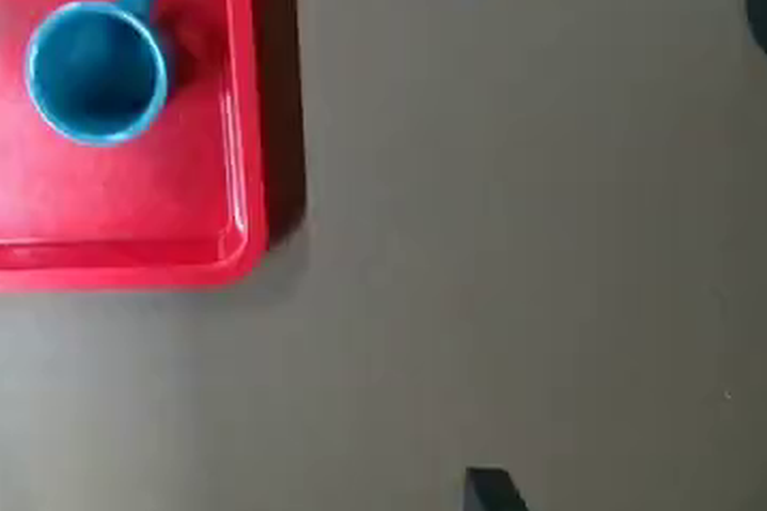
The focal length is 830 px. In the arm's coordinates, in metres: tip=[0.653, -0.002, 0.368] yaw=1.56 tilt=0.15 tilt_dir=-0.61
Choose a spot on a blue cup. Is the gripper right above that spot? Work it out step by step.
Blue cup: at (95, 65)
Spot straight below the gripper: (310, 133)
Error right in the picture ≈ -0.127 m
Error up in the picture ≈ 0.043 m
Picture right, in the arm's axes = (cos(yaw), sin(yaw)) = (cos(1.56), sin(1.56)) = (0.011, 1.000)
Picture up, in the arm's axes = (-sin(yaw), cos(yaw)) = (-1.000, 0.011)
Move = error right × picture right + error up × picture up = -0.127 × (0.011, 1.000) + 0.043 × (-1.000, 0.011) = (-0.044, -0.127) m
Goal = tip + move = (0.653, -0.002) + (-0.044, -0.127) = (0.609, -0.129) m
Length of the move = √((-0.044)² + (-0.127)²) = 0.134 m
Lined up (within 0.02 m)? 0.134 ≥ 0.02, so no
